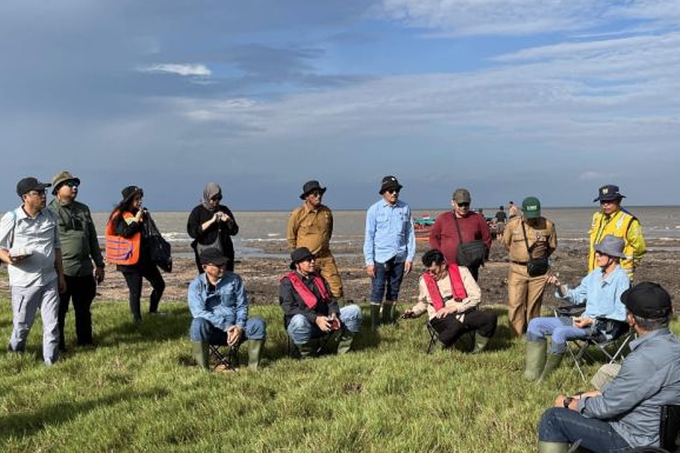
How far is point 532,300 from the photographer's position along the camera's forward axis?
9138 millimetres

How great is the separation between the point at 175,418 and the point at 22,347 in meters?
3.49

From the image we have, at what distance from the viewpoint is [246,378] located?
6949mm

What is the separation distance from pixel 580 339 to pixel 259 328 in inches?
145

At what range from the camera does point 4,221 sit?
7.28 metres

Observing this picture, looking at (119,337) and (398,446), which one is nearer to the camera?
(398,446)

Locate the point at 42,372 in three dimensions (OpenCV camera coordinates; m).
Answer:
(-3.55, 1.75, 7.15)

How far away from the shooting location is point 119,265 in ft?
31.0

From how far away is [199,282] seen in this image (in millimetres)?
7615

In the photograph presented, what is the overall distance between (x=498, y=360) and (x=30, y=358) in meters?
5.94

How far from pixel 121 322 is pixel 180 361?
2.49 metres

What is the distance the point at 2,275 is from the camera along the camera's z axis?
24.8m

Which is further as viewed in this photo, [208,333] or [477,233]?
[477,233]

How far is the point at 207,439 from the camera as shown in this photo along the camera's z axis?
515 cm

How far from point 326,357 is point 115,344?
3.13m

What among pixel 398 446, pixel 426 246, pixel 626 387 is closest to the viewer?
pixel 626 387

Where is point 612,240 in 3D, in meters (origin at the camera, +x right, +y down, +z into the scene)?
(3.03, 0.16, 7.10)

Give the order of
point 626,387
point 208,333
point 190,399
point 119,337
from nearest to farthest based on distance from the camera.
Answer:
1. point 626,387
2. point 190,399
3. point 208,333
4. point 119,337

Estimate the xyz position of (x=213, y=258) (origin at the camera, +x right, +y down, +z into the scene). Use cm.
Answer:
(-158, 40, 756)

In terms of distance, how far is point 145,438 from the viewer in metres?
5.09

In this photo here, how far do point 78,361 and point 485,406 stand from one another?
5.01 meters

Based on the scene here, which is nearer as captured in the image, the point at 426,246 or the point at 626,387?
the point at 626,387

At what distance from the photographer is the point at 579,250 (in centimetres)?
3713
